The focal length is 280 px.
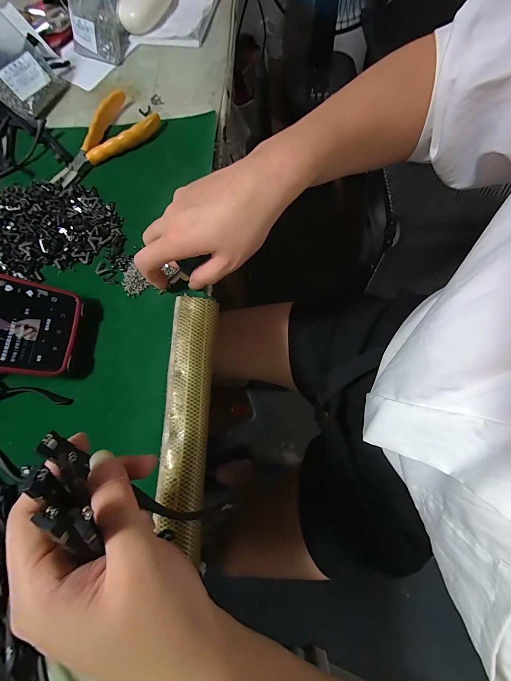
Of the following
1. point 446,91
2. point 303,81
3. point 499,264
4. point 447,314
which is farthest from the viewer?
point 303,81

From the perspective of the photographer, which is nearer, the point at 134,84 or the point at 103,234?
the point at 103,234

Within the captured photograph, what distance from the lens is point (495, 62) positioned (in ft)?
0.605

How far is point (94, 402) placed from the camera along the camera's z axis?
0.869 feet

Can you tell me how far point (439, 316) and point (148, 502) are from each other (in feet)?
0.753

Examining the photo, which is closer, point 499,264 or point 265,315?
point 499,264

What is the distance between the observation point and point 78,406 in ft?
0.865

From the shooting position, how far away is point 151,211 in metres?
0.324

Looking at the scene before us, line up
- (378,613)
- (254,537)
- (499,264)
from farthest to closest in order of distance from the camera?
(378,613) → (254,537) → (499,264)

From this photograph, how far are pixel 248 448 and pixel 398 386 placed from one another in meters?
0.797

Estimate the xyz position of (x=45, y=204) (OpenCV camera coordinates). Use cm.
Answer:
(-23.0, -15.0, 30.9)

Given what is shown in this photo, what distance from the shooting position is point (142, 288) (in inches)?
11.35

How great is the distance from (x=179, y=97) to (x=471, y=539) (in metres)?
0.542

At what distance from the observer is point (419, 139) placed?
253 millimetres

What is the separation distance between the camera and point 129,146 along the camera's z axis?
1.118 feet

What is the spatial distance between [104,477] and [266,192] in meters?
0.208

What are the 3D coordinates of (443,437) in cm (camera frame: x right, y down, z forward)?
(13.1, 6.8, 19.6)

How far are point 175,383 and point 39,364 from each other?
0.380 feet

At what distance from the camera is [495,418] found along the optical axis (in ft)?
0.552

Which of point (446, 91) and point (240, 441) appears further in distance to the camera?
point (240, 441)

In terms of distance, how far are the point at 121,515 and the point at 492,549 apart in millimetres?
213

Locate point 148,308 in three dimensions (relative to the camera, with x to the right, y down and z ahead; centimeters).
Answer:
(-10.9, -3.2, 28.8)

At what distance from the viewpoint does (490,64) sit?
187 millimetres
